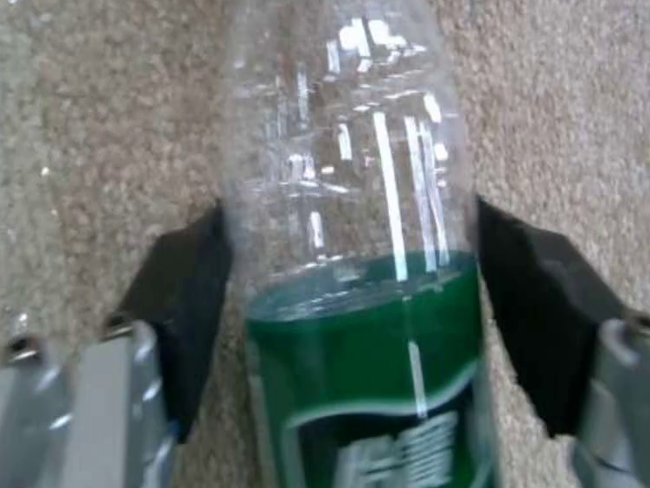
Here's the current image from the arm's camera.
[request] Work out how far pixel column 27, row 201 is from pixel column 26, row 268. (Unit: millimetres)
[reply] 12 millimeters.
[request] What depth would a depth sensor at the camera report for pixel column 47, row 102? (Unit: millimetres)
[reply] 98 millimeters.
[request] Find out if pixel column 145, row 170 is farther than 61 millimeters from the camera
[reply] Yes.
